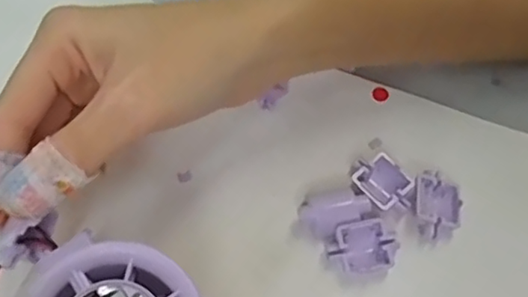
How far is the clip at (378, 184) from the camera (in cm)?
25.6
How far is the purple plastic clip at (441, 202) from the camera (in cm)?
25.2
